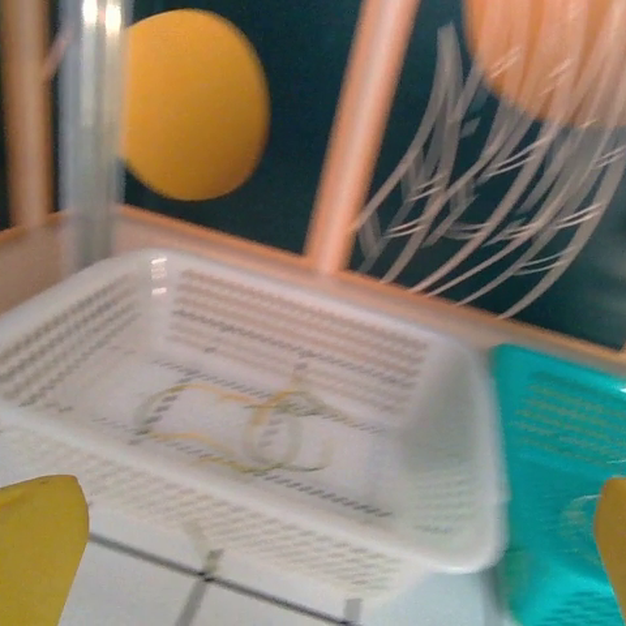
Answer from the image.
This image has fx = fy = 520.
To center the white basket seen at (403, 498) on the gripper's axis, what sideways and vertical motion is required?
Right 0.056m, down 0.252m.
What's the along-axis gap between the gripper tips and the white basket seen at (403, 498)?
0.245m.
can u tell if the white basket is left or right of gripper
Right.
